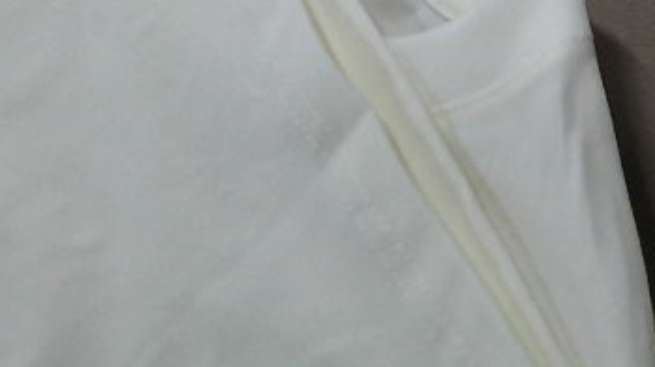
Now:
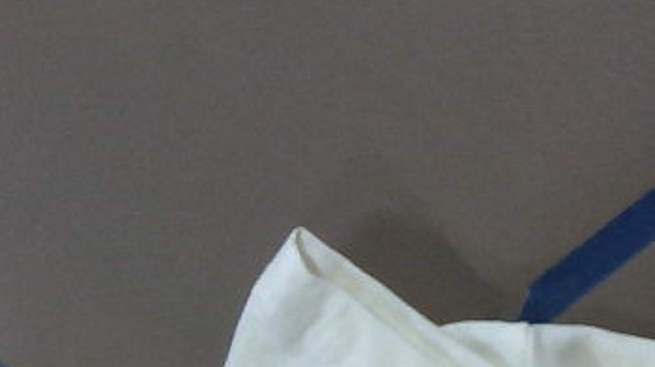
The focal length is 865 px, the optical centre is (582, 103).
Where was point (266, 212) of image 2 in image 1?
out of view
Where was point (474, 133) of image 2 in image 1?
out of view
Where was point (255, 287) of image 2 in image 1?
out of view
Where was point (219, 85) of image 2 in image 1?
out of view
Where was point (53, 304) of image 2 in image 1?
out of view
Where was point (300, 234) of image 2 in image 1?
out of view
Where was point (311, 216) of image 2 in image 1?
out of view
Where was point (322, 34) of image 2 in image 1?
out of view
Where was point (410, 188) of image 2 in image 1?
out of view
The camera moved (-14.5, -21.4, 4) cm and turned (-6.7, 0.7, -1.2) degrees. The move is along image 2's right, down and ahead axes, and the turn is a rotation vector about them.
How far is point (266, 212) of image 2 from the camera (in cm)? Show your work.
Match in image 1: out of view, so can't triangulate
Estimated depth ≈ 22.0 cm
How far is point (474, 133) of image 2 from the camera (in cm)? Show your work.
Match in image 1: out of view, so can't triangulate
Estimated depth ≈ 21.0 cm
